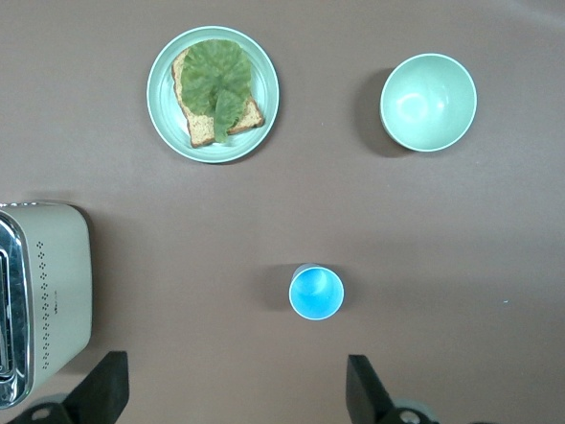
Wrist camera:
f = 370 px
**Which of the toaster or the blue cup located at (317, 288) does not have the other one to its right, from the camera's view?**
The blue cup

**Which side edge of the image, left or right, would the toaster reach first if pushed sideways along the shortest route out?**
Left

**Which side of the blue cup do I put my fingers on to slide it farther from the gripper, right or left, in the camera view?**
Left

